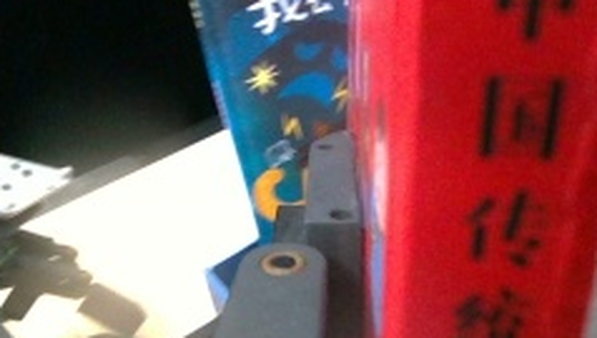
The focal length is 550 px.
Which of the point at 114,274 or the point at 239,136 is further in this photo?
the point at 114,274

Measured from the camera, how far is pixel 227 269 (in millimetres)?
337

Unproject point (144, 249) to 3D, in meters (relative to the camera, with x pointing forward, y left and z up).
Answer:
(0.487, 0.133, -0.069)

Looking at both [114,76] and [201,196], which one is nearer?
[201,196]

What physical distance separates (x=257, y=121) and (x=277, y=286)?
23.2cm

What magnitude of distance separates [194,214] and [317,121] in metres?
0.24

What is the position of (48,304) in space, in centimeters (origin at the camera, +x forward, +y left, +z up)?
(44.7, 19.6, -10.7)

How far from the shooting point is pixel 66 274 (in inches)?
13.89

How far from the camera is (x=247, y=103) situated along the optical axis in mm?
293

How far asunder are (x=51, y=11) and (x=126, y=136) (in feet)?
0.55

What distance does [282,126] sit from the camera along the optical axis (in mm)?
308

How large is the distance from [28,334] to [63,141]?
0.893 feet

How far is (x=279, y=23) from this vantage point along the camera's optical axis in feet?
0.94

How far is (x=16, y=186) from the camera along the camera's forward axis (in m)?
0.29

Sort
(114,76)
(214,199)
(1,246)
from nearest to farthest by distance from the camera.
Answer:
(1,246)
(214,199)
(114,76)

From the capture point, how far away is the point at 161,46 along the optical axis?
0.66 m

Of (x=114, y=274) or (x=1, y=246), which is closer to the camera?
(x=1, y=246)

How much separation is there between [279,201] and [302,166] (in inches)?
0.97

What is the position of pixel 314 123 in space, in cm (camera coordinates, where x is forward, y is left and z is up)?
(31.9, -1.0, 2.7)

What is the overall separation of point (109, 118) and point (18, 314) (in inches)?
13.89

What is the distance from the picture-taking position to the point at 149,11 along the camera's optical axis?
0.63m

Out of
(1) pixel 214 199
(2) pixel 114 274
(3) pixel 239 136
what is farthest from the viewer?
(1) pixel 214 199

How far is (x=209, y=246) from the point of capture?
18.80 inches
